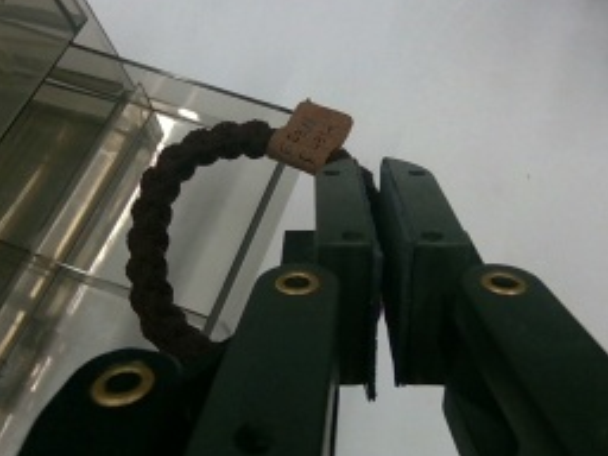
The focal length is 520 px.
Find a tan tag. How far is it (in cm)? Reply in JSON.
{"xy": [309, 134], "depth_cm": 10.2}
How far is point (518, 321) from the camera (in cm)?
6.7
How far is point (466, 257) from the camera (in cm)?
8.2
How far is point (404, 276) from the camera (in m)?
0.082
